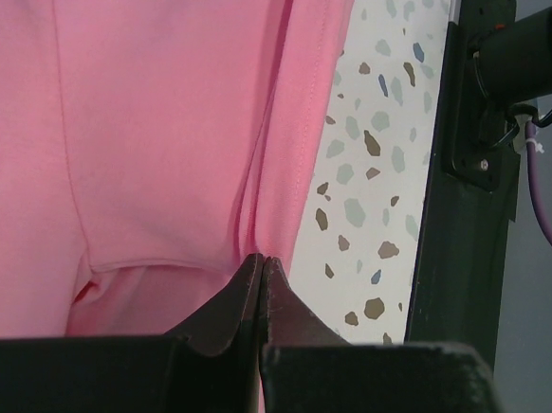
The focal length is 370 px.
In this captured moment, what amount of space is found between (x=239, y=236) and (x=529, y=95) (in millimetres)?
259

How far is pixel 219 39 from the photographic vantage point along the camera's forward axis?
17.1 centimetres

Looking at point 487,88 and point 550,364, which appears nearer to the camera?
point 487,88

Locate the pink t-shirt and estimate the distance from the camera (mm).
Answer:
(164, 123), 163 mm

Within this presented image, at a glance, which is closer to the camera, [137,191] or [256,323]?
[256,323]

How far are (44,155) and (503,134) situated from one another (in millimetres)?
333

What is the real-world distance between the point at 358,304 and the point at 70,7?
0.720 ft

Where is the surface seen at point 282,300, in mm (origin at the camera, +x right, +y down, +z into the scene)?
(2, 24, 96)

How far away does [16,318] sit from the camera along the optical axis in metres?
0.14

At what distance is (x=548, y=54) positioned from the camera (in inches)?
9.89

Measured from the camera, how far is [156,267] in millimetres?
171

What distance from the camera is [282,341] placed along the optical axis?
2.79 inches

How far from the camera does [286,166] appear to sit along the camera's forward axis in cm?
16.1

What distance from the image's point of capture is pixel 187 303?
0.18 meters

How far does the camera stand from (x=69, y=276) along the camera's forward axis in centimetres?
14.9

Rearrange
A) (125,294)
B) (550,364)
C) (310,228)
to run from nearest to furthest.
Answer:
(125,294) < (310,228) < (550,364)

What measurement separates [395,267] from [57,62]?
0.753 ft

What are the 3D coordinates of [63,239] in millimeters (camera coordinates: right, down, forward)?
(-85, 13, 149)
